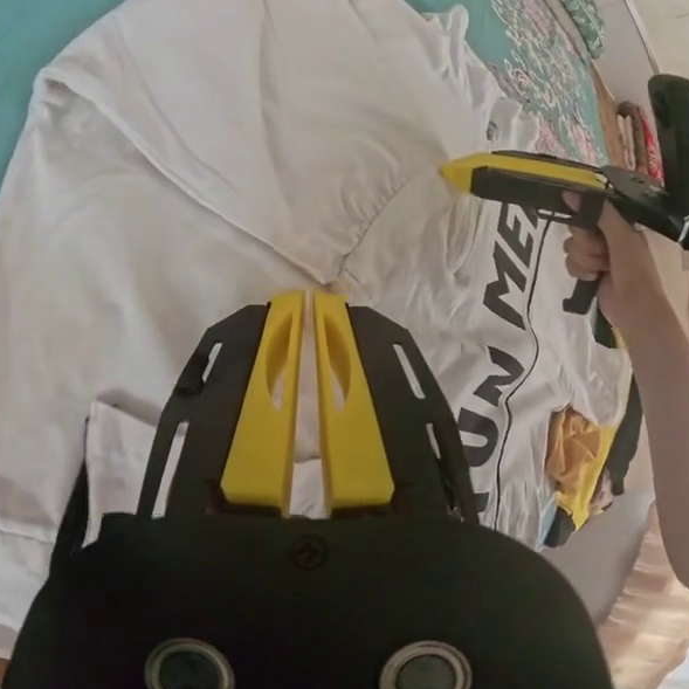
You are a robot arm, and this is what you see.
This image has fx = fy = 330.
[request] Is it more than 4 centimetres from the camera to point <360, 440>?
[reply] Yep
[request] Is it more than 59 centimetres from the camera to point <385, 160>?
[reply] Nope
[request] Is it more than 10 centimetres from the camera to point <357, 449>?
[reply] Nope
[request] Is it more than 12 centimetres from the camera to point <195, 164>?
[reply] Yep
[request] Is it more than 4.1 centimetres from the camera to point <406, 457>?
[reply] Yep
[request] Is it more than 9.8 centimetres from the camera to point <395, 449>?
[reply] Nope
